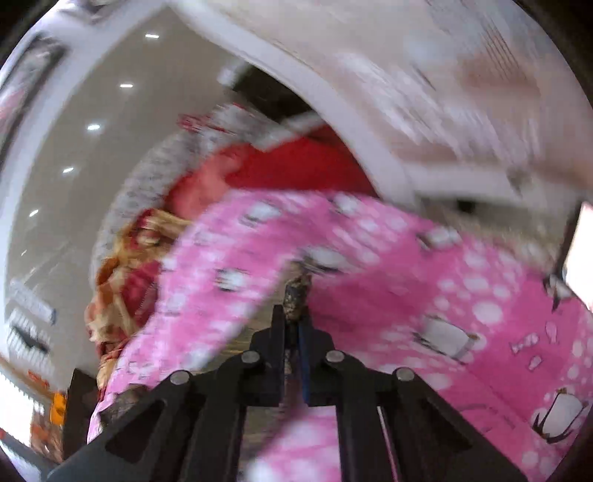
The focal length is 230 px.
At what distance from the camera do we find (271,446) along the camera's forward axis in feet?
0.372

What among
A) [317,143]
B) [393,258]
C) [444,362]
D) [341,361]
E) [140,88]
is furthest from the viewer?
[140,88]

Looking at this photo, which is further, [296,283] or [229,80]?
[229,80]

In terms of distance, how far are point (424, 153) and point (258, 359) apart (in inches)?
8.51

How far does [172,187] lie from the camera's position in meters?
0.780

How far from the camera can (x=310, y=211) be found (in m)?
0.295

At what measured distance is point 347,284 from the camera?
19.0 cm

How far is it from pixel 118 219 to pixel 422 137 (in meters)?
1.040

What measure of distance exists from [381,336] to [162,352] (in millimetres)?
322

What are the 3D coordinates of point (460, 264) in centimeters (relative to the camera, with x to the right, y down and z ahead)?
(13.7, 1.0, 14.0)

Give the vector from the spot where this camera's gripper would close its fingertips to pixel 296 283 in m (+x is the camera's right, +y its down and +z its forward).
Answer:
(0.004, -0.018, 0.004)

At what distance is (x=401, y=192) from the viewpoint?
239 mm

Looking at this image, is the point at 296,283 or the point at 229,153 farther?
the point at 229,153

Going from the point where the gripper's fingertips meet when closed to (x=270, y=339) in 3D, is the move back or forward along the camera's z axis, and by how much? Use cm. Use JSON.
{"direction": "back", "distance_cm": 3.4}

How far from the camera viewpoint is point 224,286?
0.266 metres

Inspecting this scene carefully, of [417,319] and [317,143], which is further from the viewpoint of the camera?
[317,143]

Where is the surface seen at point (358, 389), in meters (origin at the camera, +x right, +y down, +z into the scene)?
(0.023, 0.044, 0.061)

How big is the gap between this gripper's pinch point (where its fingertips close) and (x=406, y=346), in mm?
84

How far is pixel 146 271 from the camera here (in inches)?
27.05

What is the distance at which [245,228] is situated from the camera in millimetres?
323

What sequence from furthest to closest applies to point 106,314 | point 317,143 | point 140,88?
1. point 140,88
2. point 106,314
3. point 317,143

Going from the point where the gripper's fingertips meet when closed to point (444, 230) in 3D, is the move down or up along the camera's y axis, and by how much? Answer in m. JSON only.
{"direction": "up", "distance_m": 0.057}

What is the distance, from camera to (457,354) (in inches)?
4.18

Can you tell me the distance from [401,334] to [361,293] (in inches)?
1.99

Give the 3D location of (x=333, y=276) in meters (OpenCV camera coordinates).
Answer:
(0.042, 0.022, 0.203)

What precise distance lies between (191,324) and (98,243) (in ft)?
3.161
